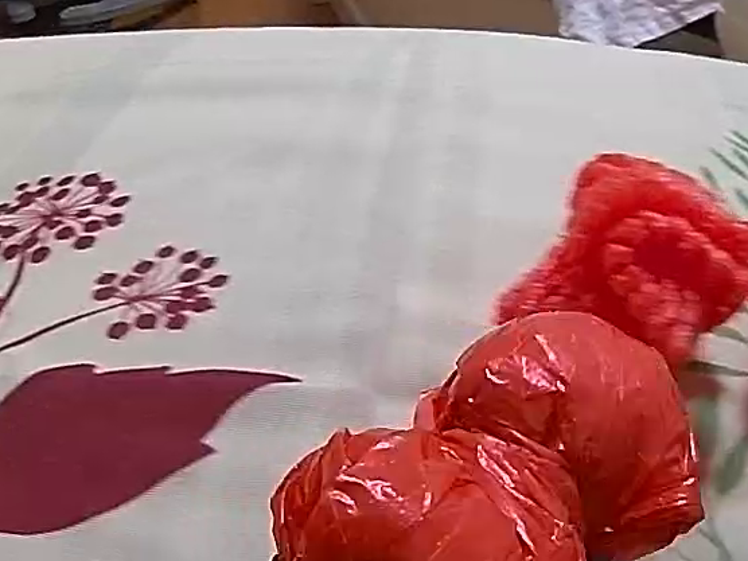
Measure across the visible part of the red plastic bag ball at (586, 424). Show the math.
Actual size ~ 4.4 cm
Endpoints: (477, 341), (703, 514)
Apparent size = sqrt((703 - 477)**2 + (514 - 341)**2) = 285 px
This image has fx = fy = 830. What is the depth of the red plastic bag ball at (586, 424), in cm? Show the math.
Depth = focal length * actual size / apparent size = 830 * 4.4 / 285 = 12.8 cm
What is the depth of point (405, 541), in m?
0.091
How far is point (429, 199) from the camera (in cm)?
26.3
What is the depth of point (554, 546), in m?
0.100
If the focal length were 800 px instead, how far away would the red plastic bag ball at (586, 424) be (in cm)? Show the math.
Depth = focal length * actual size / apparent size = 800 * 4.4 / 285 = 12.4 cm
